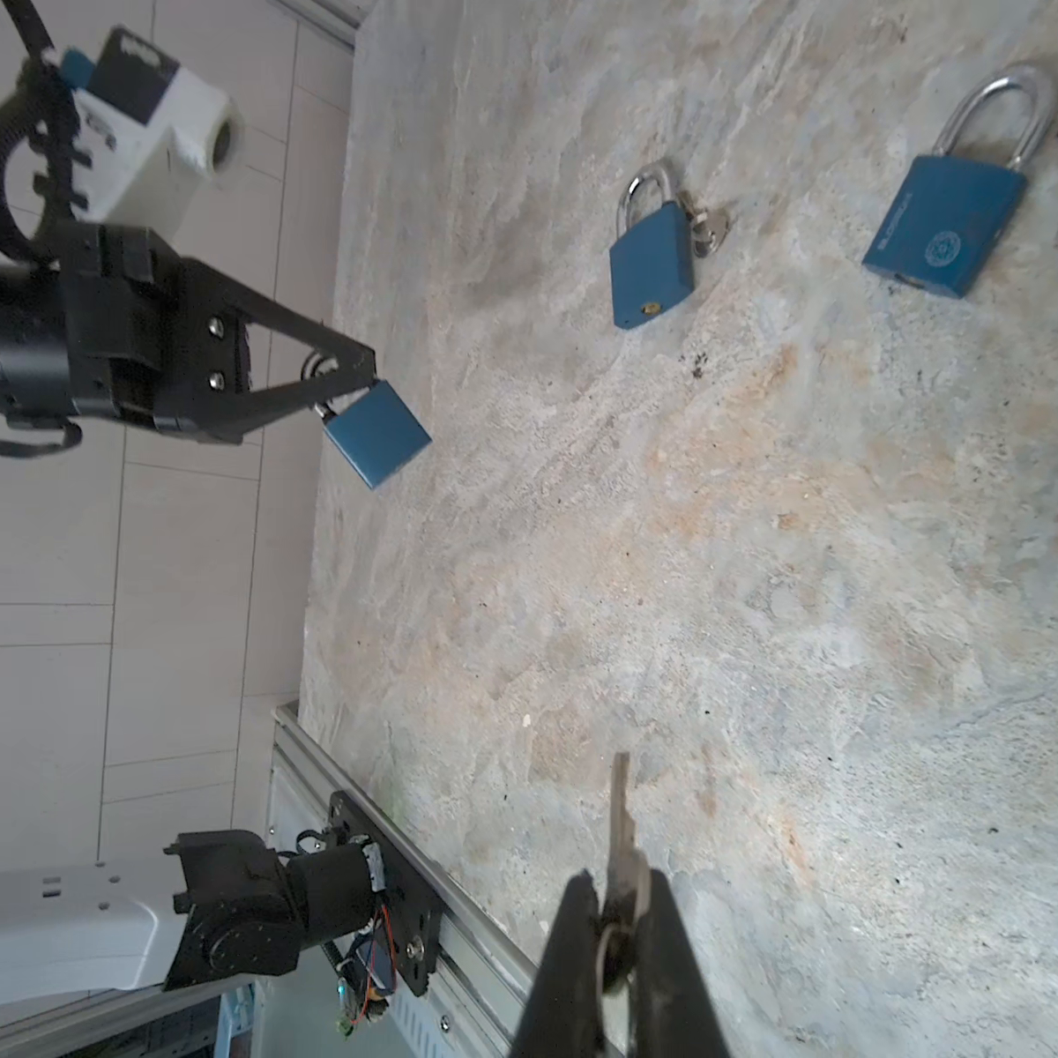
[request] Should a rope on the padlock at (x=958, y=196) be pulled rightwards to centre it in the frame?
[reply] no
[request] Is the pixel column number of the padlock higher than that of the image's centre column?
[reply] yes
